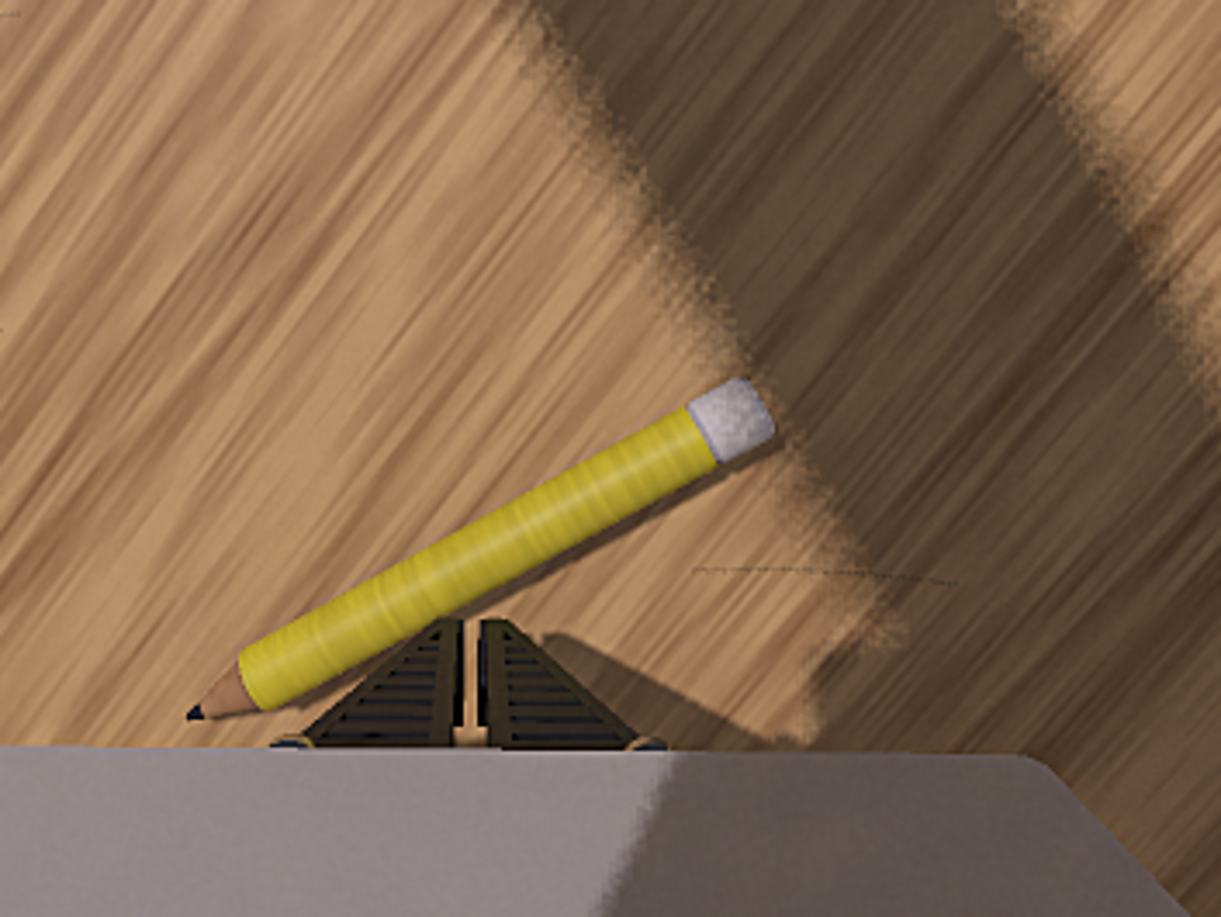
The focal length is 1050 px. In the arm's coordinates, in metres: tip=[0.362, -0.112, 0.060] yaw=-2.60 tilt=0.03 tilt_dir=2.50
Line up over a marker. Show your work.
Marker: at (492, 551)
Where the gripper would land: (471, 597)
Gap right in the image ≈ 0.003 m
Gap up in the image ≈ 0.009 m
Image right, in the arm's axes = (cos(yaw), sin(yaw)) = (cos(-2.60), sin(-2.60)) = (-0.857, -0.516)
Image up, in the arm's axes = (-sin(yaw), cos(yaw)) = (0.516, -0.857)
Move = gap right × image right + gap up × image up = 0.003 × (-0.857, -0.516) + 0.009 × (0.516, -0.857) = (0.002, -0.009) m
Goal = tip + move = (0.362, -0.112) + (0.002, -0.009) = (0.364, -0.121) m
Length of the move = √(0.002² + (-0.009)²) = 0.009 m
Already lined up (within 0.02 m)? 0.009 < 0.02, so yes
